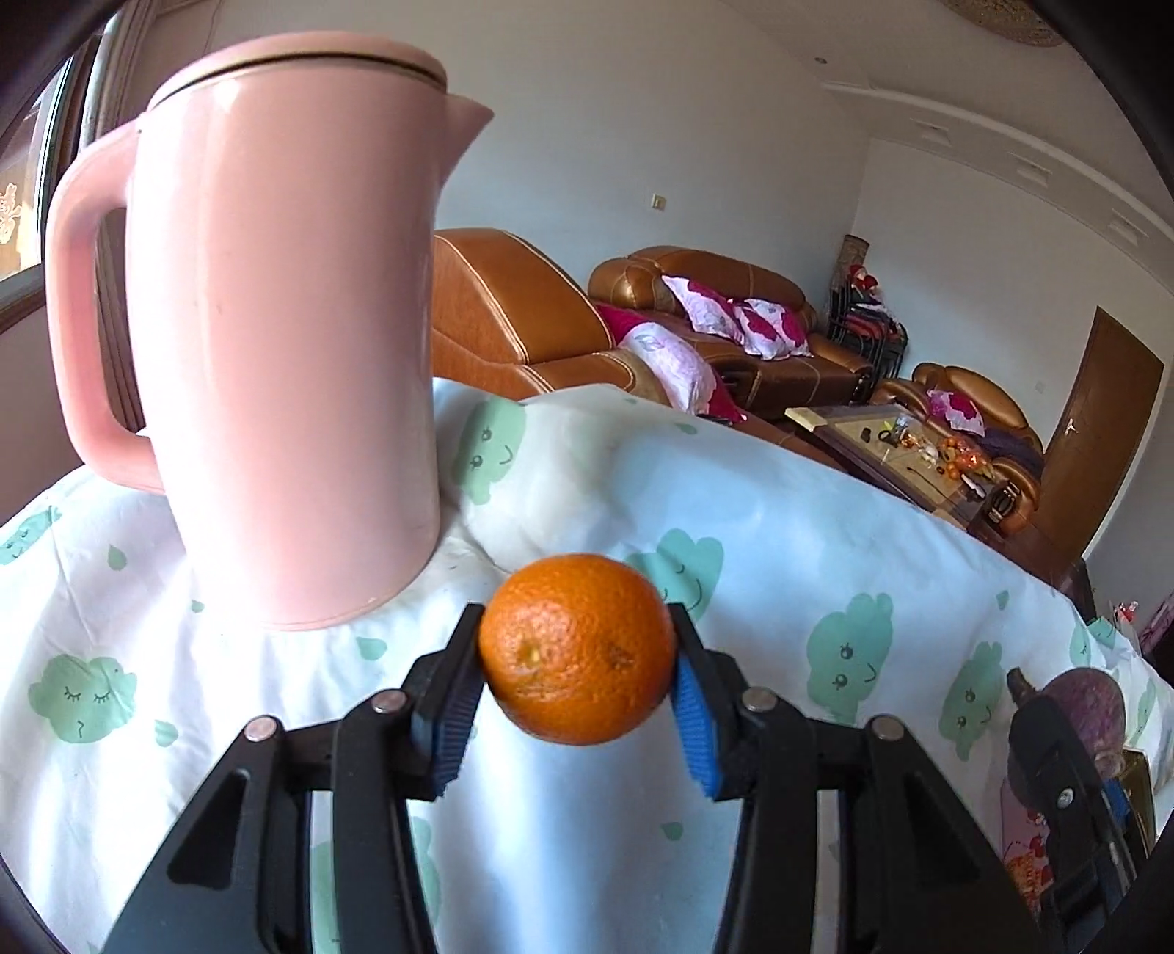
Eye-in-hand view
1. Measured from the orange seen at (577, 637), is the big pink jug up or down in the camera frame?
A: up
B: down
A
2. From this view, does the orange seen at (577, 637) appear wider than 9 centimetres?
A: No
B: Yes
A
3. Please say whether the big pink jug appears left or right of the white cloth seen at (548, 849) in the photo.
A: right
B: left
B
